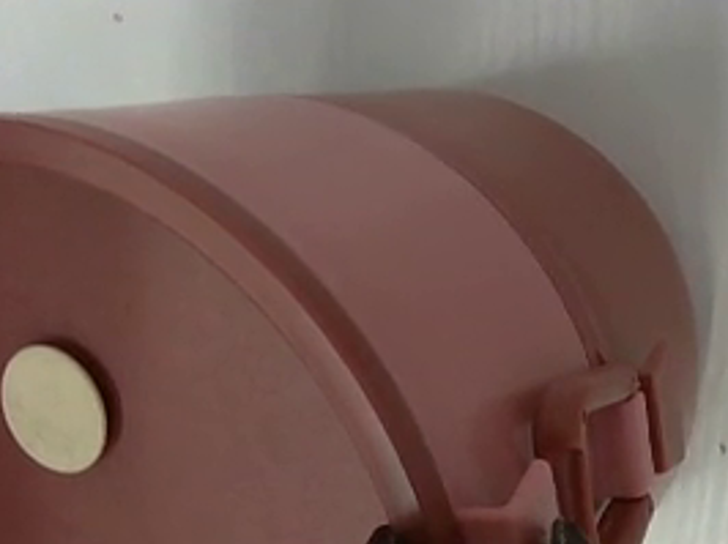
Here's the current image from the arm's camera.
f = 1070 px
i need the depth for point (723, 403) 0.277m or so.
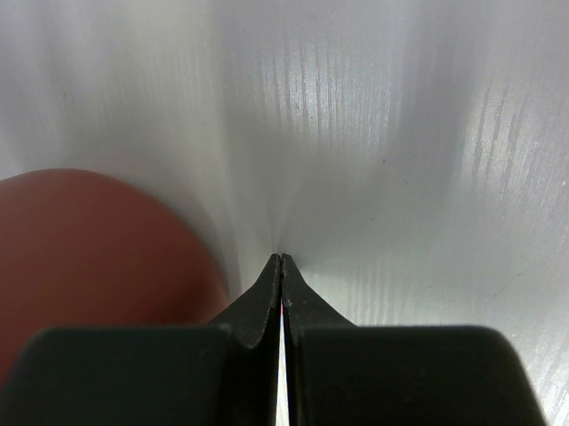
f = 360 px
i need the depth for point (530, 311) 0.120m or so.
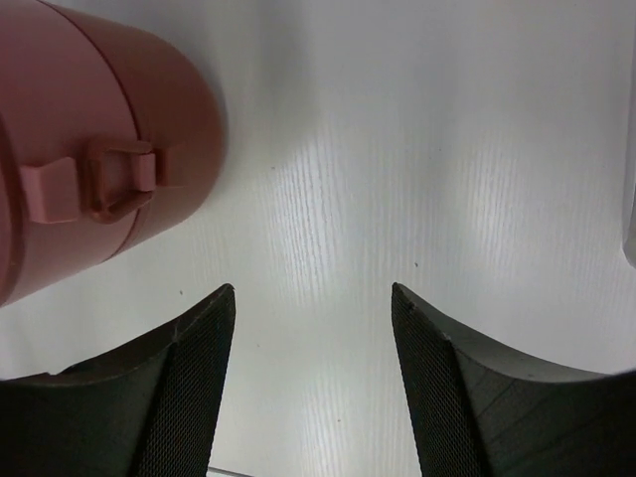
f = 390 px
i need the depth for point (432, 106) 0.237m or so.
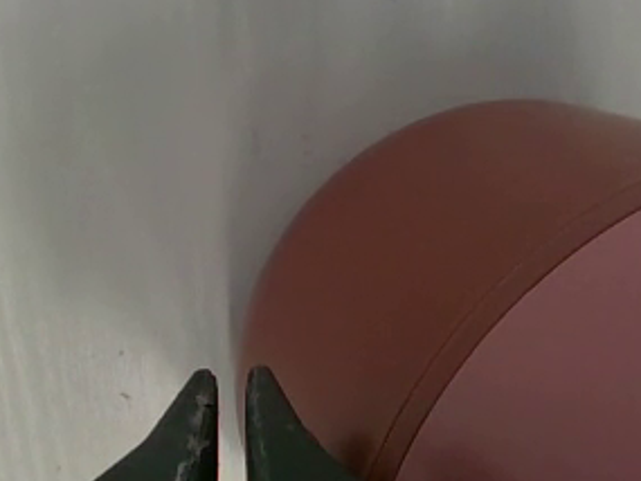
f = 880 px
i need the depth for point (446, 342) 0.139m or so.
